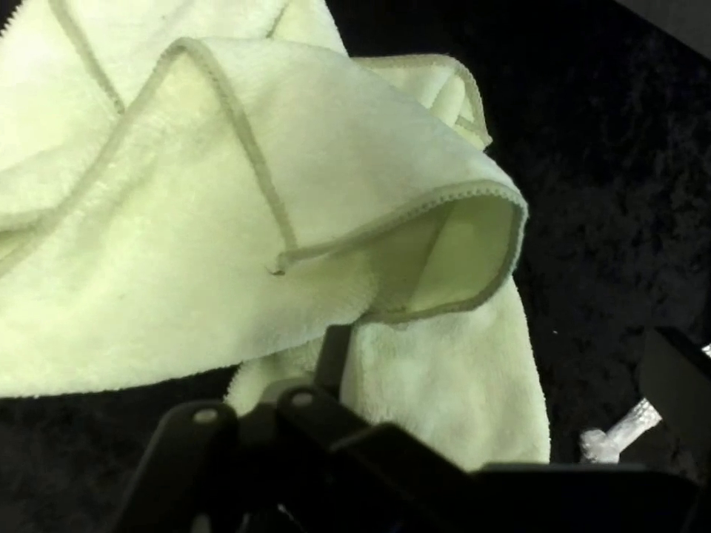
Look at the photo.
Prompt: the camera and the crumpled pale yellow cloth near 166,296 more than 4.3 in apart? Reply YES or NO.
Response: YES.

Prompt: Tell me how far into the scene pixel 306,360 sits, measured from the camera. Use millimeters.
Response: ~212 mm.

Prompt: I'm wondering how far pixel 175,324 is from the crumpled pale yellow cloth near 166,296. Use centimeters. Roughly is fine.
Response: ~1 cm.

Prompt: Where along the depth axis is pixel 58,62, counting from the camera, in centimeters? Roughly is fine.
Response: ~21 cm.

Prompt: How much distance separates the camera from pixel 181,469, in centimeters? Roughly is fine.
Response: ~10 cm.

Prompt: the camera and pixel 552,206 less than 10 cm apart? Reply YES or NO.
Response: NO.

